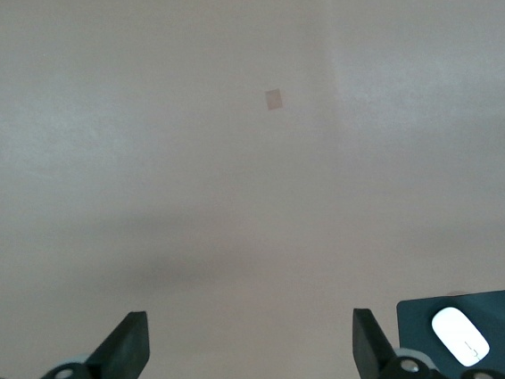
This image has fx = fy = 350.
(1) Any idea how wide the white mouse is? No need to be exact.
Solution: Roughly 2in
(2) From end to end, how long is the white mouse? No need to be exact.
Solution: Roughly 4in
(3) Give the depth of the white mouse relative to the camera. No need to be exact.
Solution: Roughly 22in
